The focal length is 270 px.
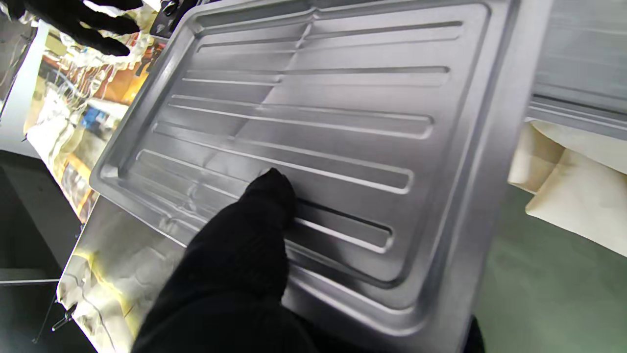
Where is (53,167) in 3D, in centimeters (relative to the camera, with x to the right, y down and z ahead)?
(-180.6, -14.0, 187.2)

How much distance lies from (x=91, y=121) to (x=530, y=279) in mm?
2335

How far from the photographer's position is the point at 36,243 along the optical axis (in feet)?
10.333

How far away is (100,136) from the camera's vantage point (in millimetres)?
1654

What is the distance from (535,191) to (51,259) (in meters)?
4.278

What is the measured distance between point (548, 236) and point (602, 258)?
0.276 feet

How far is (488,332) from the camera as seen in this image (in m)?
0.515

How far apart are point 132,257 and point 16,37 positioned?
10.510 feet

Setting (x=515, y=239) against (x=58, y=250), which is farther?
(x=58, y=250)

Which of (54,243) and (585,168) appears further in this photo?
(54,243)

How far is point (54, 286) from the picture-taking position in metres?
2.792

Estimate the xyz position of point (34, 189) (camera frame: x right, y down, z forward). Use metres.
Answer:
(-3.943, 0.032, 3.799)

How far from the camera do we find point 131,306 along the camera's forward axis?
87.4cm

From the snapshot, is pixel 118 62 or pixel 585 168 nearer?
pixel 585 168

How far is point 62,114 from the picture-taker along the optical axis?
6.723 ft

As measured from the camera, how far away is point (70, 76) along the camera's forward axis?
86.00 inches

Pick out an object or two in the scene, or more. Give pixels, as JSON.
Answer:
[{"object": "grey ribbed tray", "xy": [343, 123]}]

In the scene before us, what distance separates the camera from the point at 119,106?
163.0 cm
